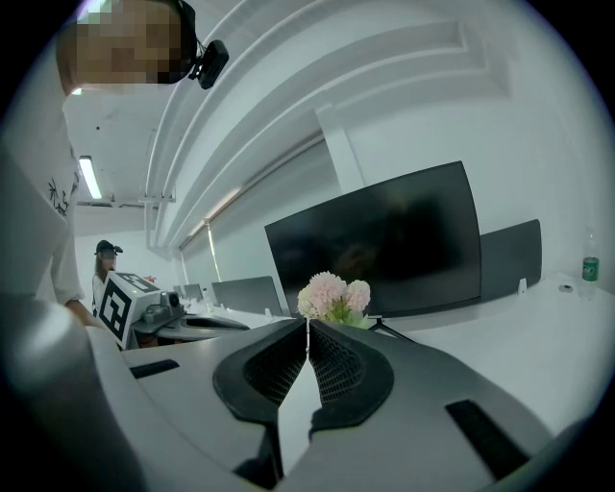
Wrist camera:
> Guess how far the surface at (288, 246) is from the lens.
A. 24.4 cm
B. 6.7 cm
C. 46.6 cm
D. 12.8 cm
C
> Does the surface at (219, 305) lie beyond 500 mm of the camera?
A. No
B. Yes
B
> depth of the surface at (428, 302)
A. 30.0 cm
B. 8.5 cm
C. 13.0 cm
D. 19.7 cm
A
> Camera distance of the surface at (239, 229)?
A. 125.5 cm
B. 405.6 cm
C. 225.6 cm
A
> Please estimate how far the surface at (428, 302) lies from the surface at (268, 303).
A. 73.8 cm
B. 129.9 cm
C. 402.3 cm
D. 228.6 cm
A
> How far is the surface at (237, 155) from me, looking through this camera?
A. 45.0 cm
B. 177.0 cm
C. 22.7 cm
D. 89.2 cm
D
